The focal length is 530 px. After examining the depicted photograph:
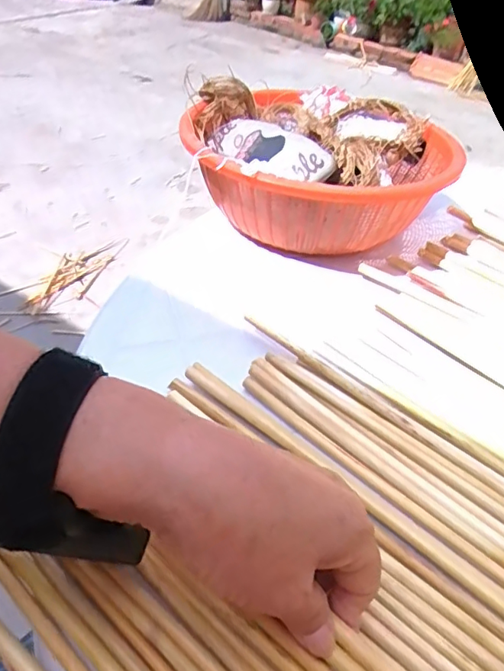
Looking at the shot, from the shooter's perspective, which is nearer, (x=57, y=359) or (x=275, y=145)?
(x=57, y=359)

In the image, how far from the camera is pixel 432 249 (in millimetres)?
510

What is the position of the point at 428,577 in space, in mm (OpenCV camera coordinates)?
(91, 125, 275)

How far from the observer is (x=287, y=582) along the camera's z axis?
186 millimetres

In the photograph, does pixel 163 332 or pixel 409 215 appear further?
pixel 409 215

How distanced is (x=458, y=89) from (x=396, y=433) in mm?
2650

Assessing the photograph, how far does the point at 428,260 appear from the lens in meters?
0.513

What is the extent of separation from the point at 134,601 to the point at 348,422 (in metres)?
0.167

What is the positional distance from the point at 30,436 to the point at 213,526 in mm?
67

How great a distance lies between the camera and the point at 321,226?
17.82 inches

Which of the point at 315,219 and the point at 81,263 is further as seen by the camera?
the point at 81,263

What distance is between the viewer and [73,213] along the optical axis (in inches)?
72.04

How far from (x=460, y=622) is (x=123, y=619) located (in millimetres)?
162

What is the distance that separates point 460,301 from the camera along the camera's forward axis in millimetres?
466

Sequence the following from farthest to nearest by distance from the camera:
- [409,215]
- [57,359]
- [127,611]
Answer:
[409,215] > [127,611] > [57,359]

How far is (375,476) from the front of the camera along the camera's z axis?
12.46 inches

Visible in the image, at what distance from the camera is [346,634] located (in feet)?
0.754

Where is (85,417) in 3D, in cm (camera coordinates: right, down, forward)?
(-5.6, 2.8, 17.8)

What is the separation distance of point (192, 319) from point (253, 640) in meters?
0.237

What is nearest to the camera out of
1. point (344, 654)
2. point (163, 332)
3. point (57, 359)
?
point (57, 359)

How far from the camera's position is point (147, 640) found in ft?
0.799

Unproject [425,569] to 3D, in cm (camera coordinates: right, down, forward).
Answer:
(9.1, 12.2, 27.8)

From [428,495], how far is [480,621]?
0.070 meters
